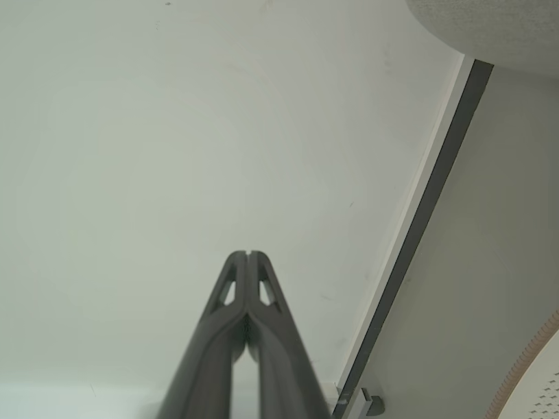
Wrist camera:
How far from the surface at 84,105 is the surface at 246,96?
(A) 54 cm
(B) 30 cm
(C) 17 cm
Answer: (B)
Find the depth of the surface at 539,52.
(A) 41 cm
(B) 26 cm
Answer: (B)
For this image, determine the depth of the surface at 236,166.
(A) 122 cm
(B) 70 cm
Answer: (B)
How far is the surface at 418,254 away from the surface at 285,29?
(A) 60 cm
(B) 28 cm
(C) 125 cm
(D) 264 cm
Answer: (A)
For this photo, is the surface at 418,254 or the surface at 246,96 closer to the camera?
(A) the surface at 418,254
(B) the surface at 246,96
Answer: (B)
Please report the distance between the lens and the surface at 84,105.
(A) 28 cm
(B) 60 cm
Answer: (B)
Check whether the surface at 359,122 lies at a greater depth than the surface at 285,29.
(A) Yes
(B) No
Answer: (A)
